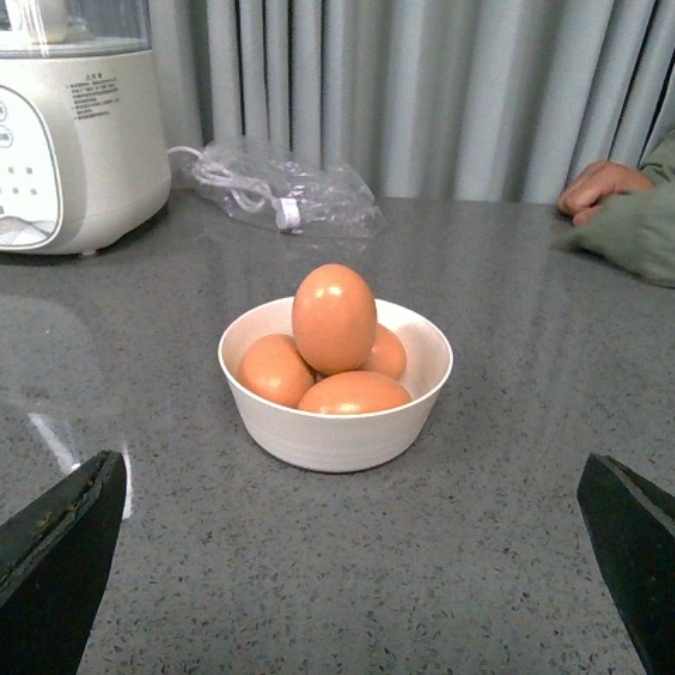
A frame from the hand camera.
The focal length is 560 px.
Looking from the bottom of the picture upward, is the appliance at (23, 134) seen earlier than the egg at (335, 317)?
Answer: no
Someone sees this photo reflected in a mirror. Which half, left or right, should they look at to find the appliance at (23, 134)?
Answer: right
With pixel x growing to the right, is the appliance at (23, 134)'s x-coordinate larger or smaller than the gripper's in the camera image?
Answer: smaller
